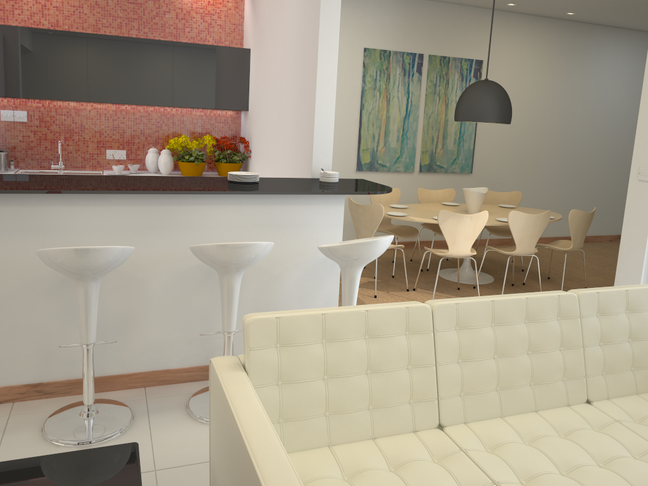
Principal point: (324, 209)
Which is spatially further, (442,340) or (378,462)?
(442,340)

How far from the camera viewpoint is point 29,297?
3.08 meters

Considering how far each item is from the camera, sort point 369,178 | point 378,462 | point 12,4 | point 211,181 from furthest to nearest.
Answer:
point 369,178 > point 12,4 > point 211,181 > point 378,462

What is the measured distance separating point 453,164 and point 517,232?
90.6 inches

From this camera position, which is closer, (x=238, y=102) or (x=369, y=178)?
(x=238, y=102)

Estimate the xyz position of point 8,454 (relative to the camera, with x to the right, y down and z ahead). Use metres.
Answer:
(-1.50, 1.16, 2.67)

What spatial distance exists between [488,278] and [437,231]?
773 mm

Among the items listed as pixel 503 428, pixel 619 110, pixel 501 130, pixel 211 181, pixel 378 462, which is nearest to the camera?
pixel 378 462

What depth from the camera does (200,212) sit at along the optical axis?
3328 mm

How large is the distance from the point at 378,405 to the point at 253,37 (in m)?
4.59

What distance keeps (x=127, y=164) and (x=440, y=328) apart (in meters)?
4.69

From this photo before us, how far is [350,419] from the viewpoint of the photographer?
2.14 metres

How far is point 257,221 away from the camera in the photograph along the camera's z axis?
346 cm

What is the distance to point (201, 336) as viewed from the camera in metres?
3.46

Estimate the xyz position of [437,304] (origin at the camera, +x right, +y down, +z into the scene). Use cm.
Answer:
(47, 39, 233)

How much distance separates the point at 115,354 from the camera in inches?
130

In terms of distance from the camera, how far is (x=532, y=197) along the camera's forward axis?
8111mm

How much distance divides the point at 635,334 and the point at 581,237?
3.33m

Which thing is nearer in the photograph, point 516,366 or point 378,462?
point 378,462

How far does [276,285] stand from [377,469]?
1.72 metres

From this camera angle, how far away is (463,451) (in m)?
2.12

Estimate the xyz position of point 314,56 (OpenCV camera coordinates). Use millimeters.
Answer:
(-72, -1135, 4131)

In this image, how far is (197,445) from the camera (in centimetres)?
283
